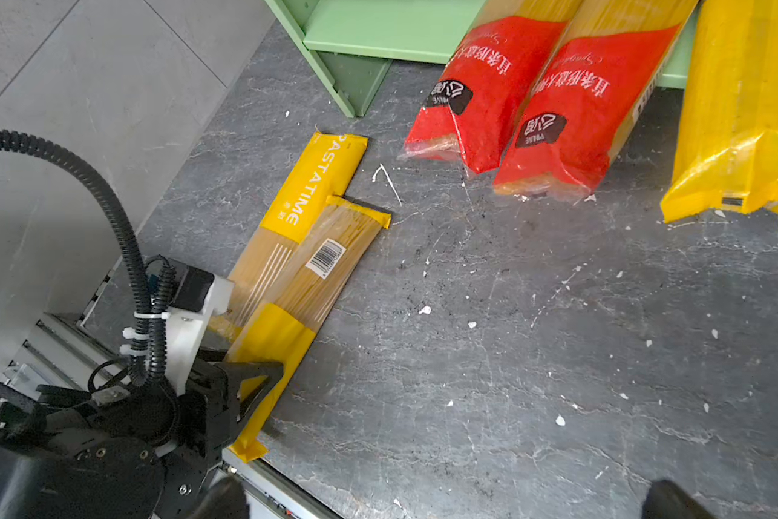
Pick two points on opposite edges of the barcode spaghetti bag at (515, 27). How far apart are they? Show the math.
Real size ~ 6.5 cm
Edges: (481, 9), (554, 47)
Size in pixels = sqrt((554 - 481)**2 + (47 - 9)**2) = 82 px
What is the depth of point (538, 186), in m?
0.28
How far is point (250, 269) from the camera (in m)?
0.47
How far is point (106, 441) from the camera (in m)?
0.22
